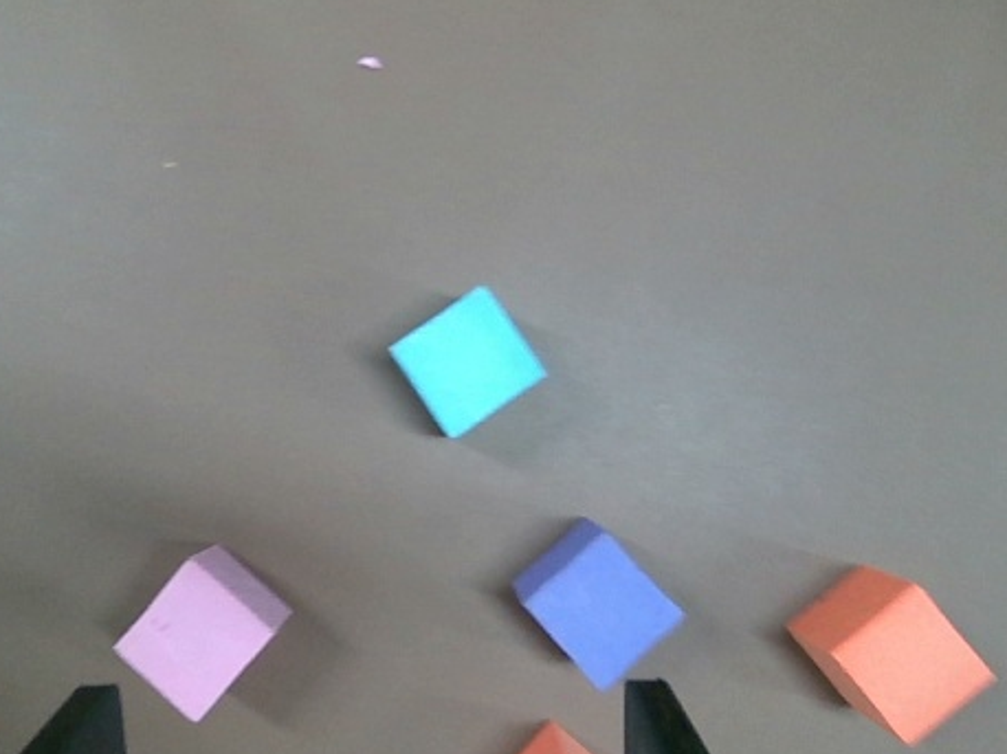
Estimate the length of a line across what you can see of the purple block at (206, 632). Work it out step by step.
Real span ≈ 6.0 cm
Edges: (159, 591), (245, 667)
Apparent span = √((245 − 159)² + (667 − 591)²) = 115 px
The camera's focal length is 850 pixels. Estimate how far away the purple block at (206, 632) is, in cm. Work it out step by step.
Depth = focal length × real span / apparent span = 850 × 6.0 / 115 = 44.3 cm
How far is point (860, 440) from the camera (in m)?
0.503
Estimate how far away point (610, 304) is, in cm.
50.9
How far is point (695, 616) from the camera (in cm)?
50.0
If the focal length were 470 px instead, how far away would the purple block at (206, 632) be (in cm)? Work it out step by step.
Depth = focal length × real span / apparent span = 470 × 6.0 / 115 = 24.5 cm
